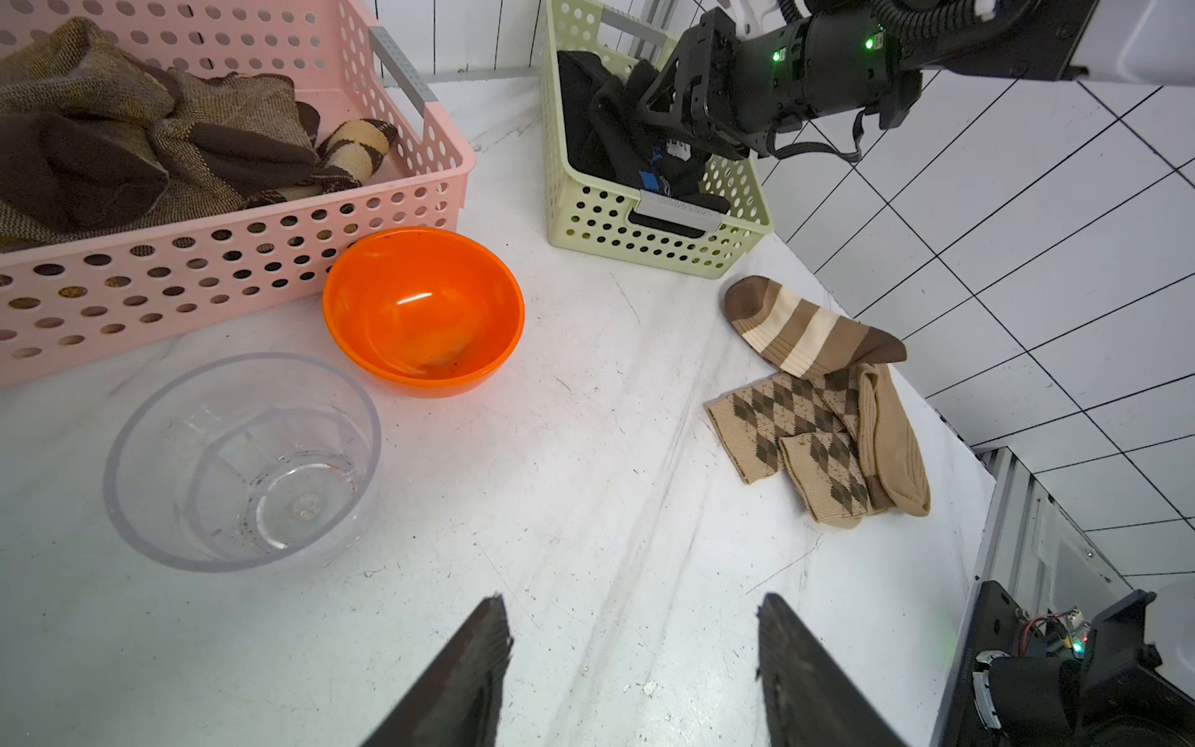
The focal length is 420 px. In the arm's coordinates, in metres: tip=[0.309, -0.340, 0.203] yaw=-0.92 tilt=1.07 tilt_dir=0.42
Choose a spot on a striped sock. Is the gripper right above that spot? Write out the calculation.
Striped sock: at (808, 330)
Spot straight below the gripper: (495, 637)
Offset right in the image ≈ 0.268 m
Offset up in the image ≈ 0.252 m
Image right, in the arm's axes = (cos(yaw), sin(yaw)) = (cos(-0.92), sin(-0.92)) = (0.606, -0.796)
Image up, in the arm's axes = (-sin(yaw), cos(yaw)) = (0.796, 0.606)
Move = offset right × image right + offset up × image up = 0.268 × (0.606, -0.796) + 0.252 × (0.796, 0.606) = (0.363, -0.061) m
New position = tip + move = (0.309, -0.340) + (0.363, -0.061) = (0.672, -0.401) m
Length of the move = √(0.363² + (-0.061)²) = 0.368 m
Lined up (within 0.02 m)? 0.368 ≥ 0.02, so no
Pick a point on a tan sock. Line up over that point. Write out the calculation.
Tan sock: at (895, 446)
Spot straight below the gripper: (495, 637)
Offset right in the image ≈ 0.367 m
Offset up in the image ≈ 0.158 m
Image right, in the arm's axes = (cos(yaw), sin(yaw)) = (cos(-0.92), sin(-0.92)) = (0.606, -0.796)
Image up, in the arm's axes = (-sin(yaw), cos(yaw)) = (0.796, 0.606)
Move = offset right × image right + offset up × image up = 0.367 × (0.606, -0.796) + 0.158 × (0.796, 0.606) = (0.348, -0.196) m
New position = tip + move = (0.309, -0.340) + (0.348, -0.196) = (0.657, -0.536) m
Length of the move = √(0.348² + (-0.196)²) = 0.399 m
Lined up before the move (within 0.02 m)? 0.399 ≥ 0.02, so no
